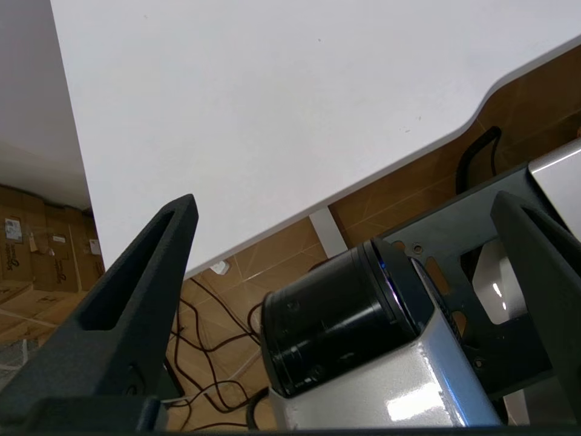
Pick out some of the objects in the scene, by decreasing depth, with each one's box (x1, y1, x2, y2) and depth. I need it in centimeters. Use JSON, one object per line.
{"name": "brown cardboard box", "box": [84, 216, 105, 279], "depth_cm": 133.3}
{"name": "brown cardboard box", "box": [65, 208, 104, 292], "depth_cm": 132.6}
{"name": "brown cardboard box", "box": [45, 206, 79, 292], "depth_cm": 117.0}
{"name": "brown cardboard box", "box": [22, 195, 54, 291], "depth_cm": 115.2}

